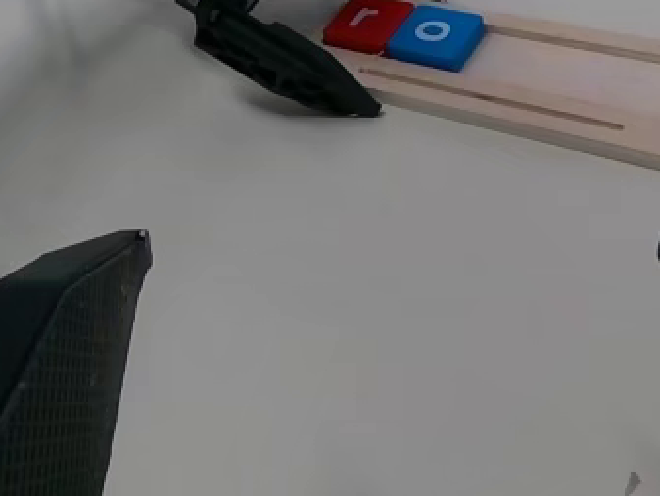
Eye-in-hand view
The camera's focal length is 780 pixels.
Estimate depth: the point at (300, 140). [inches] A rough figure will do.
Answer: 12 in.
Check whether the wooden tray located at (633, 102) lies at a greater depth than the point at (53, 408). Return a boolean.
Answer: True
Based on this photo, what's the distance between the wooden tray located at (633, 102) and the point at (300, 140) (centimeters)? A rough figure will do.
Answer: 13 cm.
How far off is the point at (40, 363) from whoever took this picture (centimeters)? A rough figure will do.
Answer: 7 cm.
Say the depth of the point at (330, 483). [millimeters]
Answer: 215 mm.
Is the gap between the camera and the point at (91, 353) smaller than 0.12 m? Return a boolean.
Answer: True
